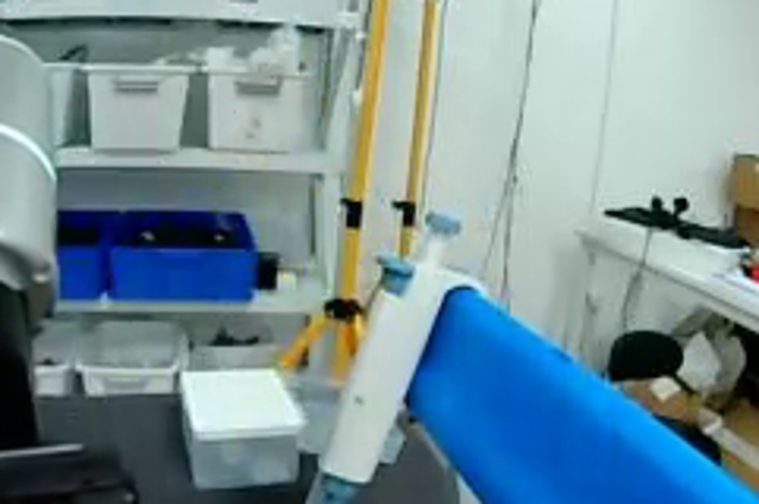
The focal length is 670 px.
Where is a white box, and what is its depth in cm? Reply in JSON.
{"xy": [240, 420], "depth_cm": 61.2}
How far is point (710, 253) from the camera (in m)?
1.902
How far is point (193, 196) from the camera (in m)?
2.327
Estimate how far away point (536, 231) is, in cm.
269.4
